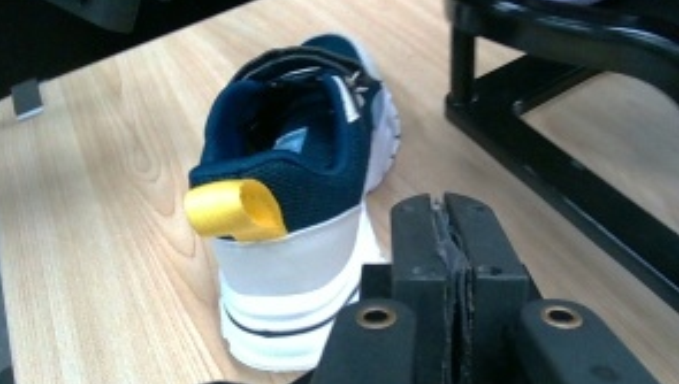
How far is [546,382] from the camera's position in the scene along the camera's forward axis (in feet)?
0.189

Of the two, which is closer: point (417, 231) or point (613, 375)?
point (613, 375)

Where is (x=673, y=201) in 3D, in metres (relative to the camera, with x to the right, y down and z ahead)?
(0.185, 0.005, 0.258)

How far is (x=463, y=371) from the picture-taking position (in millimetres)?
76

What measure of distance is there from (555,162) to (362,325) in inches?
9.66

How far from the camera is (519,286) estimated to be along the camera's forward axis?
7.3 centimetres

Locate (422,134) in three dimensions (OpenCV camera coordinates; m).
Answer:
(0.056, -0.038, 0.330)

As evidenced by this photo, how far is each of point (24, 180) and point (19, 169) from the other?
0.016 metres

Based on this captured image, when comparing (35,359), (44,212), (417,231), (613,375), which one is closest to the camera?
(613,375)

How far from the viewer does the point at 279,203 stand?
7.37 inches

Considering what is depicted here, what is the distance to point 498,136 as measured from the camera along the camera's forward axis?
0.299 m

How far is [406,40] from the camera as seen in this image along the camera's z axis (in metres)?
0.408

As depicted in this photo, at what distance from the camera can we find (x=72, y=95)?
43.6 centimetres

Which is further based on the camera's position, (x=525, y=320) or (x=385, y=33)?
(x=385, y=33)

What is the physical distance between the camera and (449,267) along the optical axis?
0.079 metres

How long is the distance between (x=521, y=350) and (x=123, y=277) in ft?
0.900

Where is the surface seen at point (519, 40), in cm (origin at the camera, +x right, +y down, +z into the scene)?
(8.1, -6.9, 22.0)

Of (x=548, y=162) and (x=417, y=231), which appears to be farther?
(x=548, y=162)

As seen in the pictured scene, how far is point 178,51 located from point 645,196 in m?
0.385

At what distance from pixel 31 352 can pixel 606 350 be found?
29.5cm

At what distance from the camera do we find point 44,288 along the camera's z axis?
30.2 cm

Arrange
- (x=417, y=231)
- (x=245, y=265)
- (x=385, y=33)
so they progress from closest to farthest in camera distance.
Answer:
1. (x=417, y=231)
2. (x=245, y=265)
3. (x=385, y=33)

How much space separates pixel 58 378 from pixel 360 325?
24.9 cm
